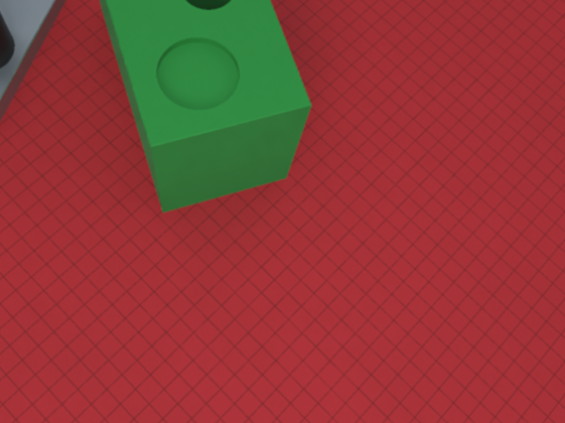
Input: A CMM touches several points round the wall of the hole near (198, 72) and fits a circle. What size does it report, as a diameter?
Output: Roughly 3 cm.
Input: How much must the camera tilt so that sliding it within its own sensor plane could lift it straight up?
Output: Roughly 70°.
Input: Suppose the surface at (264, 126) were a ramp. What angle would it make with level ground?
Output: Roughly 90°.
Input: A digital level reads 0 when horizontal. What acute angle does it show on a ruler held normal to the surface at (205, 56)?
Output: Roughly 90°.
